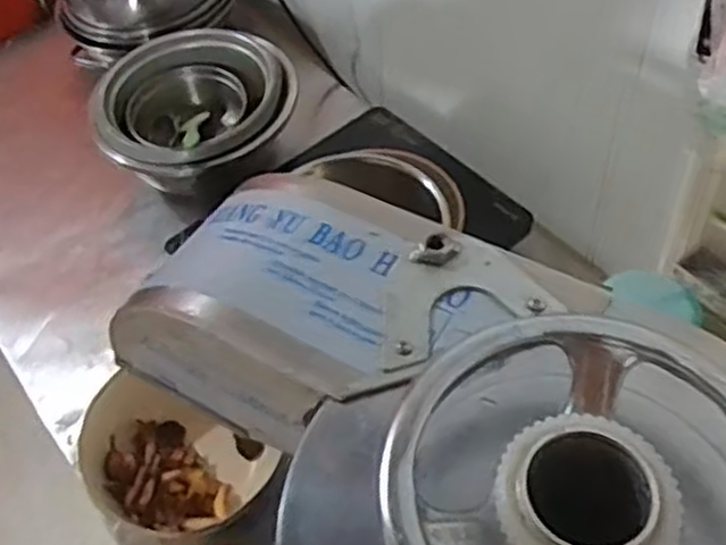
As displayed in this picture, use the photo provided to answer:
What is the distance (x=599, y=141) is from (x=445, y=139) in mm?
265

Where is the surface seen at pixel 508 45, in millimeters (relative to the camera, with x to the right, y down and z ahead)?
(173, -272, 978)

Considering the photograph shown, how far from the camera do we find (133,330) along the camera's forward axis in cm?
47.6

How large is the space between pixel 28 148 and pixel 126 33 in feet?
0.727

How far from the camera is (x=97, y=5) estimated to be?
46.60 inches

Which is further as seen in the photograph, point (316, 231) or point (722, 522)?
point (316, 231)

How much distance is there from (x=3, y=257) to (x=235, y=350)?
2.305 feet

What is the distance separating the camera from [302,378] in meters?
0.403

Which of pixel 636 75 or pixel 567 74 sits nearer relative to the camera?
pixel 636 75

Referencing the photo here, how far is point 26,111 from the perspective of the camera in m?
1.156

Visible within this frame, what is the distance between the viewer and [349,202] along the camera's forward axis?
0.549m

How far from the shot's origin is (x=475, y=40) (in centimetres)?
102.0

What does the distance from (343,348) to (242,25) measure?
117.4cm

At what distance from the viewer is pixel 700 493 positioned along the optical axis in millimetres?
356

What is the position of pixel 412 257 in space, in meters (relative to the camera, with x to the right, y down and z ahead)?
(0.026, -0.009, 0.437)

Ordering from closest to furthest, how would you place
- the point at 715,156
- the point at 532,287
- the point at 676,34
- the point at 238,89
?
the point at 532,287 → the point at 715,156 → the point at 676,34 → the point at 238,89

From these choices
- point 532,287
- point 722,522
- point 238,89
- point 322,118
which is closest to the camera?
point 722,522

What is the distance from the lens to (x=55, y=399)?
0.902m

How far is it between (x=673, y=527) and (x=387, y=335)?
0.505 feet

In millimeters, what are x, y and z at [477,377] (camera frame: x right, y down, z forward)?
(54, 49, 393)

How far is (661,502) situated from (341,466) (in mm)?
135

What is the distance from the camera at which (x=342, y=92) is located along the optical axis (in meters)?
1.264

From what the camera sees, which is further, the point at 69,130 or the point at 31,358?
the point at 69,130
